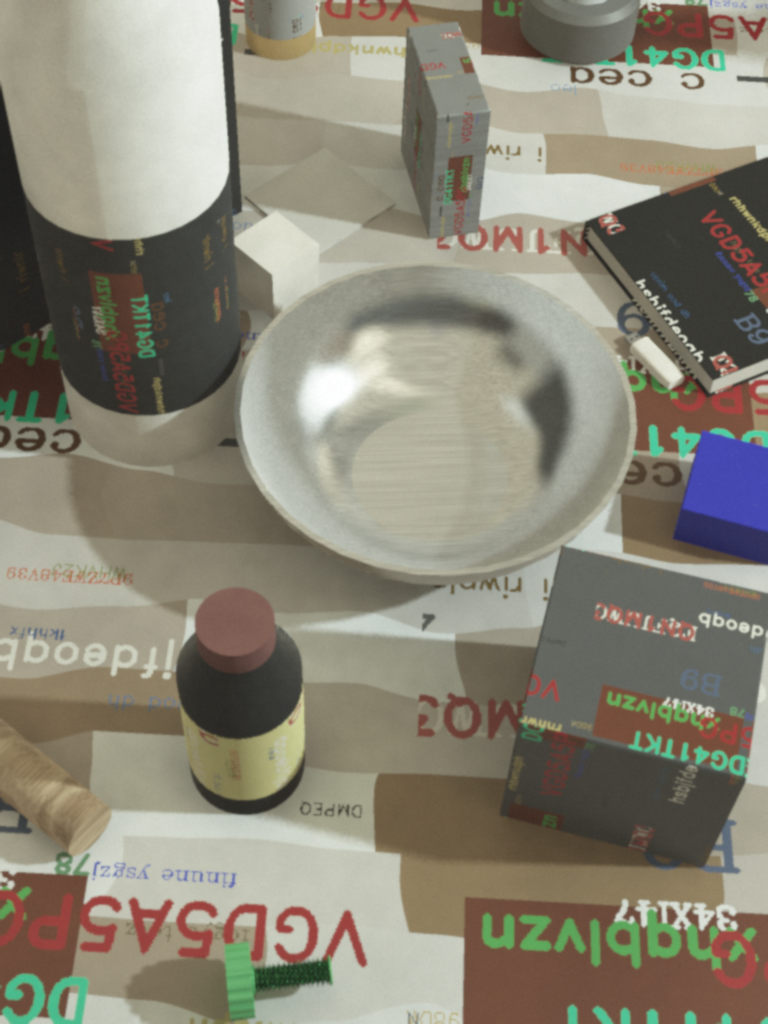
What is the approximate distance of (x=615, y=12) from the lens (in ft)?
3.084

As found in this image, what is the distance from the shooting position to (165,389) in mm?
735

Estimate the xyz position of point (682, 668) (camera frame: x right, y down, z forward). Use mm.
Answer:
(117, 61, 627)

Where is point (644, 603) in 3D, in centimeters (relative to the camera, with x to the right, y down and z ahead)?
(10.5, 3.7, 64.4)

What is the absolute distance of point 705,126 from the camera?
93.6 centimetres

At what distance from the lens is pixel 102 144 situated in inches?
24.13

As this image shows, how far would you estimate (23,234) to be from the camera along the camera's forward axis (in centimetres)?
77.6

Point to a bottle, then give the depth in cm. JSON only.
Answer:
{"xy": [242, 704], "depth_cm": 60.6}

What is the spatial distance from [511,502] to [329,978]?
0.252m

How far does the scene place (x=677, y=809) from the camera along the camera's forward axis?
2.076 feet

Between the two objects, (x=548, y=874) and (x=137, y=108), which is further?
(x=548, y=874)

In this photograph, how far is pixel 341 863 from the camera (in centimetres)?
66.5

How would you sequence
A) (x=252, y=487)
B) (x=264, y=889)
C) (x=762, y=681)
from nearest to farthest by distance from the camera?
(x=264, y=889)
(x=762, y=681)
(x=252, y=487)

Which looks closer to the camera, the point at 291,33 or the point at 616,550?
the point at 616,550

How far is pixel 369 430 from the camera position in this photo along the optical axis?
0.792 meters

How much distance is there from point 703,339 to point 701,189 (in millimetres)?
111

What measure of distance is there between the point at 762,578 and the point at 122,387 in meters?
0.312

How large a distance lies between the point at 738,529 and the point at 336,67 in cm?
39.8
